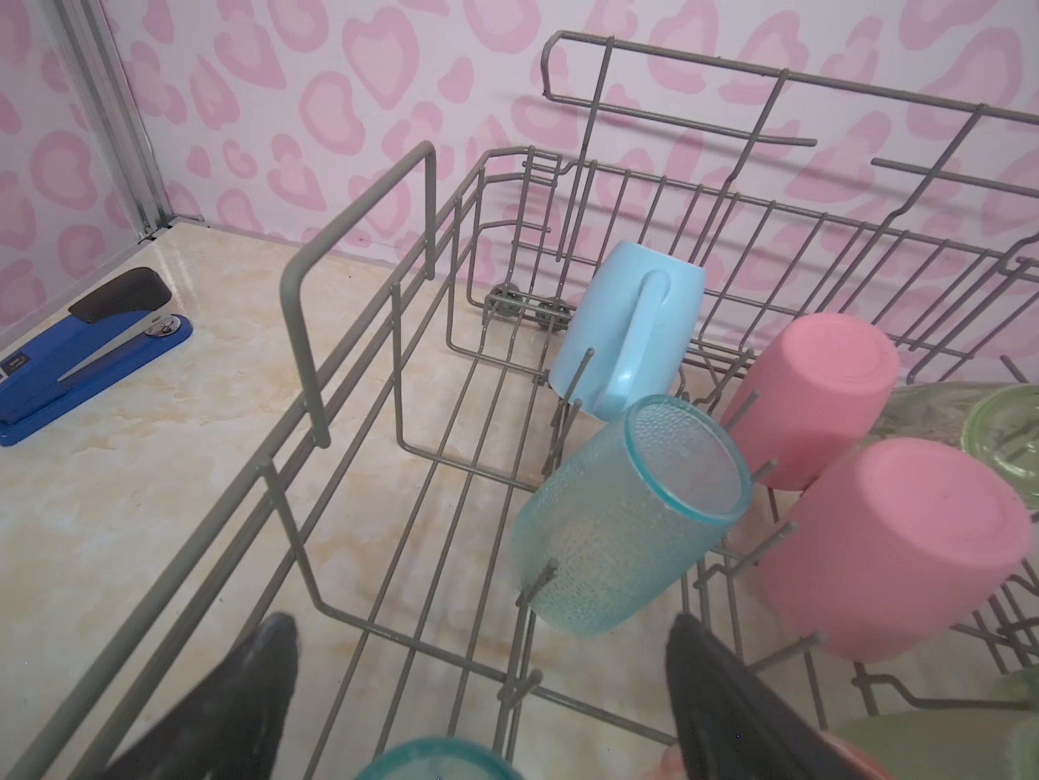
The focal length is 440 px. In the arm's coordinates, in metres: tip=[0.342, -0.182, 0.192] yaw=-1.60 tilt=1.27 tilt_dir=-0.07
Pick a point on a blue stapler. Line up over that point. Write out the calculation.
Blue stapler: pixel (71, 351)
Spot straight below the gripper: (415, 775)
Offset right in the image ~ -0.277 m
Offset up in the image ~ 0.221 m
Image right, in the arm's axes = (cos(yaw), sin(yaw)) = (cos(-1.60), sin(-1.60)) = (-0.029, -1.000)
Image up, in the arm's axes = (-sin(yaw), cos(yaw)) = (1.000, -0.029)
Move = offset right * image right + offset up * image up = -0.277 * (-0.029, -1.000) + 0.221 * (1.000, -0.029) = (0.229, 0.271) m
New position = tip + move = (0.342, -0.182) + (0.229, 0.271) = (0.571, 0.089) m
Distance to move = sqrt(0.229**2 + 0.271**2) = 0.355 m
Lined up before the move (within 0.02 m)? 0.355 >= 0.02, so no
